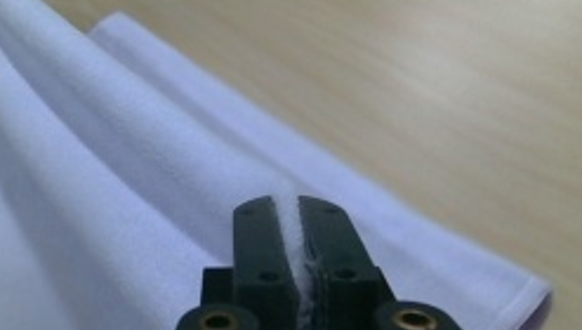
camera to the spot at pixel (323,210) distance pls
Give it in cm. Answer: It's 10.9 centimeters away.
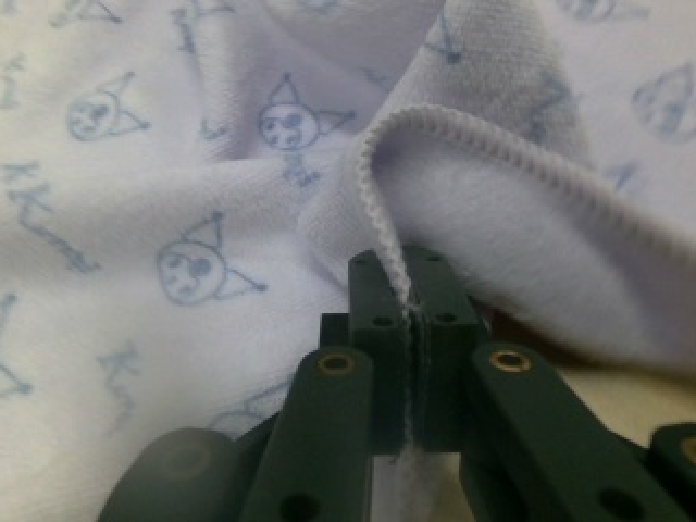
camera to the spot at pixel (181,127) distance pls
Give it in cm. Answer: It's 16.9 centimeters away.
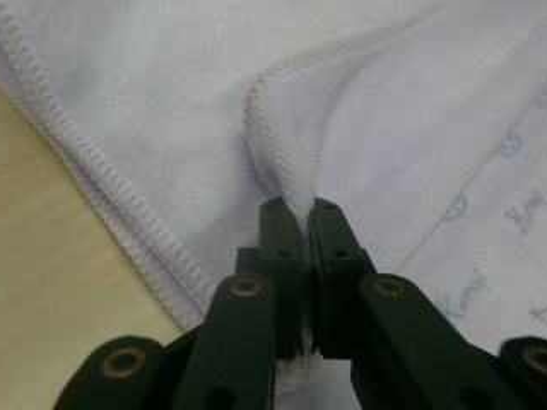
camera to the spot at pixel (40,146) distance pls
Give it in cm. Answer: It's 12.5 centimeters away.
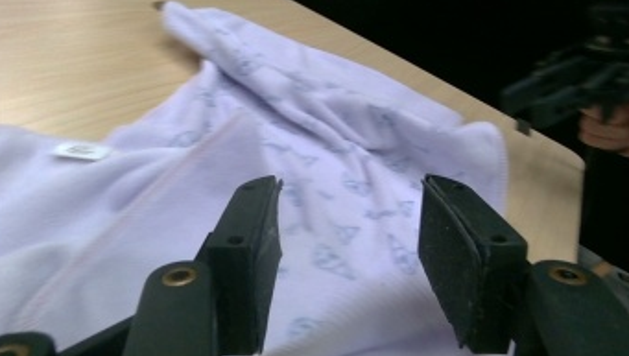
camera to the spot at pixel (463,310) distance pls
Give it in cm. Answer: It's 7.7 centimeters away.
